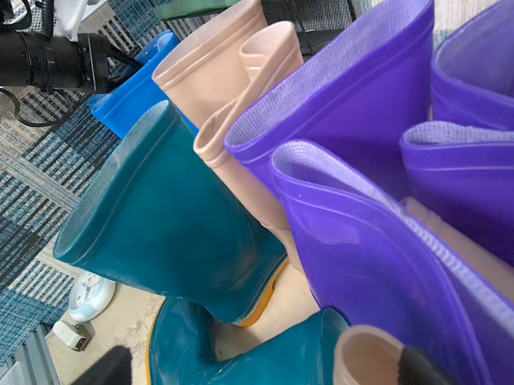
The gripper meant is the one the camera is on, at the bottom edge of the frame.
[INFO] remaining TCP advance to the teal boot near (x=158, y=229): 17.2 cm
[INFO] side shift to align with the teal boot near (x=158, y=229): left: 10.5 cm
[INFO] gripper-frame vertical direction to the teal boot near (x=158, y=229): down
